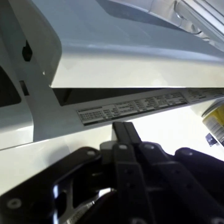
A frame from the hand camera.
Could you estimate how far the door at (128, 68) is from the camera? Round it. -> 7 in
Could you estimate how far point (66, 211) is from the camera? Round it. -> 4 in
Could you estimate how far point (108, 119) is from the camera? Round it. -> 10 in
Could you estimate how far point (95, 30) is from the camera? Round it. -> 7 in
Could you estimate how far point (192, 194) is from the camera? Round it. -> 3 in
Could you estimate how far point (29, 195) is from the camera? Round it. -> 3 in
